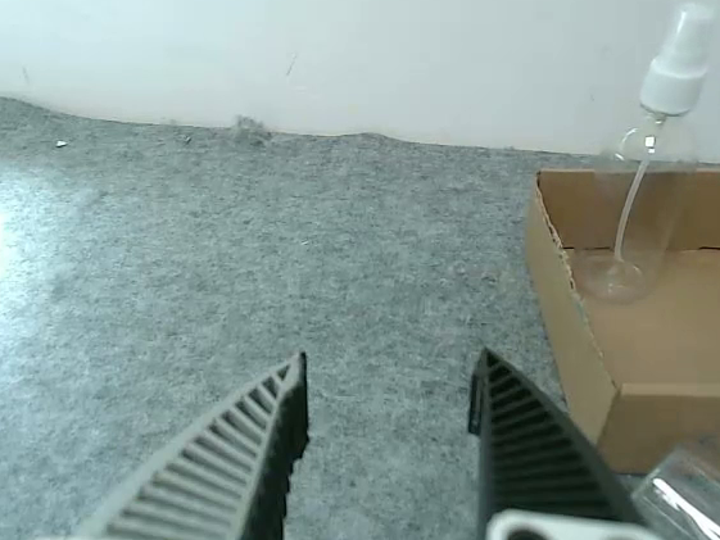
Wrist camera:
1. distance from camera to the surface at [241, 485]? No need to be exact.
9 centimeters.
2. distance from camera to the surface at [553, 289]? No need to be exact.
35 centimeters.
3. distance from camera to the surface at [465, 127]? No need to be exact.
57 centimeters.
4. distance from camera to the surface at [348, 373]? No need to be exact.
35 centimeters.
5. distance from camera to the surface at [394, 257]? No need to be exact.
43 centimeters.
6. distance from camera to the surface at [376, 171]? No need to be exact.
52 centimeters.
